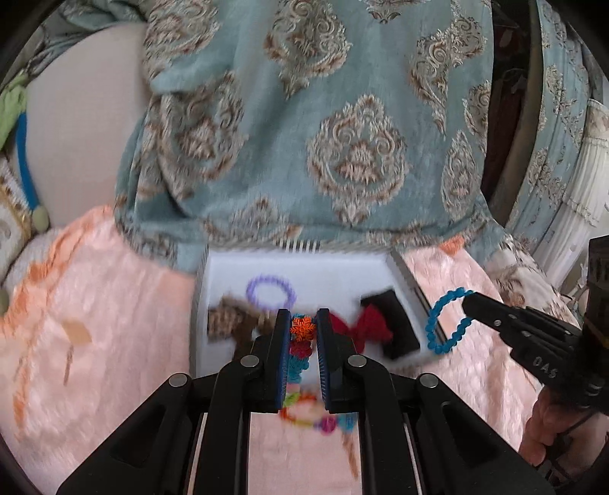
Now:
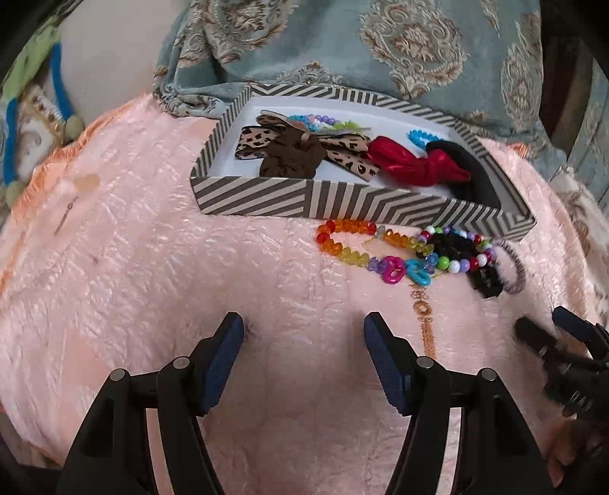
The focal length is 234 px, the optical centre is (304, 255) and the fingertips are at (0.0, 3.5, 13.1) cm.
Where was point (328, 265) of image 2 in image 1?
[288, 429]
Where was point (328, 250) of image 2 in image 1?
[287, 418]
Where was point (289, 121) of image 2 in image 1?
[246, 308]
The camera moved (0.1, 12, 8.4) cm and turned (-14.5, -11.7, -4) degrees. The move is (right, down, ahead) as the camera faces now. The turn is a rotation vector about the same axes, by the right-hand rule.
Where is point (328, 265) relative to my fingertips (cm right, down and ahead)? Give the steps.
Same point in image 1: (288, 429)
Lens distortion: too large to triangulate
Estimated depth ≈ 14.7 cm
Right of the camera = (x − centre x) × depth / focal length = (328 − 304) × 14.7 / 234 = 1.5 cm
Down from the camera = (y − centre y) × depth / focal length = (265 − 255) × 14.7 / 234 = 0.6 cm
Offset = (right, down, depth) − fingertips = (1.5, 0.6, 14.7) − (0.0, 3.5, 13.1) = (1.5, -2.9, 1.6) cm
Between the fingers? no
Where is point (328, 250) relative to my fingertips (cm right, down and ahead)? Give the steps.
Same point in image 1: (287, 418)
Lens distortion: too large to triangulate
Estimated depth ≈ 15.3 cm
Right of the camera = (x − centre x) × depth / focal length = (328 − 304) × 15.3 / 234 = 1.6 cm
Down from the camera = (y − centre y) × depth / focal length = (250 − 255) × 15.3 / 234 = -0.3 cm
Offset = (right, down, depth) − fingertips = (1.6, -0.3, 15.3) − (0.0, 3.5, 13.1) = (1.6, -3.8, 2.2) cm
Between the fingers? no
